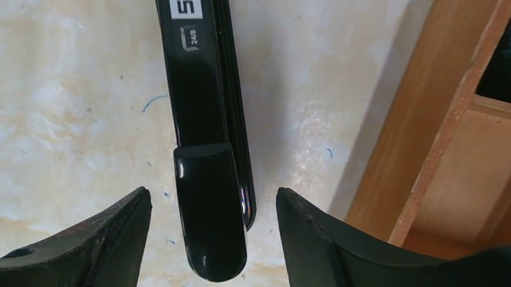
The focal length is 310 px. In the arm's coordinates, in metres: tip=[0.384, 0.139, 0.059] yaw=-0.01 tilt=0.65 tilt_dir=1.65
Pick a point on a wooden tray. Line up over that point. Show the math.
Wooden tray: pixel (422, 119)
Spot straight below the gripper: (215, 193)
Error right in the image: about 0.096 m
Error up in the image: about 0.036 m
Image right, in the arm's axes = (cos(yaw), sin(yaw)) = (cos(-0.01), sin(-0.01)) = (1.000, -0.010)
Image up, in the arm's axes = (-sin(yaw), cos(yaw)) = (0.010, 1.000)
Move = error right * image right + error up * image up = 0.096 * (1.000, -0.010) + 0.036 * (0.010, 1.000) = (0.096, 0.035) m
Target = tip + move = (0.384, 0.139) + (0.096, 0.035) = (0.480, 0.174) m
Length of the move = sqrt(0.096^2 + 0.035^2) = 0.102 m
Lined up before moving (within 0.02 m)? 0.102 >= 0.02, so no
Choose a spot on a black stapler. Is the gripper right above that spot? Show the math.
Black stapler: pixel (206, 156)
Spot straight below the gripper: (215, 193)
Error right in the image: about -0.002 m
Error up in the image: about 0.022 m
Image right, in the arm's axes = (cos(yaw), sin(yaw)) = (cos(-0.01), sin(-0.01)) = (1.000, -0.010)
Image up, in the arm's axes = (-sin(yaw), cos(yaw)) = (0.010, 1.000)
Move = error right * image right + error up * image up = -0.002 * (1.000, -0.010) + 0.022 * (0.010, 1.000) = (-0.002, 0.022) m
Target = tip + move = (0.384, 0.139) + (-0.002, 0.022) = (0.382, 0.161) m
Length of the move = sqrt((-0.002)^2 + 0.022^2) = 0.022 m
Lined up (within 0.02 m)? 0.022 >= 0.02, so no
